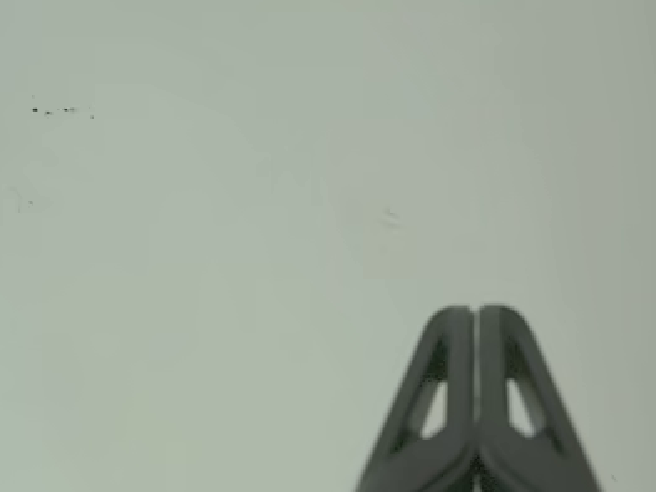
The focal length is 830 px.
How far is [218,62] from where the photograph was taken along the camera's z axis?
50.3cm

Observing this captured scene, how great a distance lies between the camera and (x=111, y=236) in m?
0.571

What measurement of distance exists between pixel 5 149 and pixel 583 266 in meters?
0.380

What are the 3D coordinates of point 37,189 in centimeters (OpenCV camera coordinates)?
(-18.4, -3.6, 56.7)

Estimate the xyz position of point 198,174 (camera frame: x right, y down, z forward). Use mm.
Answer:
(-79, -45, 539)

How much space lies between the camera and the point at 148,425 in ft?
2.108

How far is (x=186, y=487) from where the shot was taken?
26.31 inches

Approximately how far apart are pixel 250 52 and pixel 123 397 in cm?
28.3

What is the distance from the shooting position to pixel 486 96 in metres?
0.484

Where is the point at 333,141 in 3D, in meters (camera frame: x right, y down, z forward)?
(0.005, -0.065, 0.513)

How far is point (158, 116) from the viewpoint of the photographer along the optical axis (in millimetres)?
526

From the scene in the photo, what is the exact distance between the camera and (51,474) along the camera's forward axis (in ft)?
2.253

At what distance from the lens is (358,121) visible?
0.504m

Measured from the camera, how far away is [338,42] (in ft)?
1.594

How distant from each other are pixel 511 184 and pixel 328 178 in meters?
0.115

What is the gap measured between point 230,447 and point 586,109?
0.367m

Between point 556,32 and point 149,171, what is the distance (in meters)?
0.265

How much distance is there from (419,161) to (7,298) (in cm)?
31.0
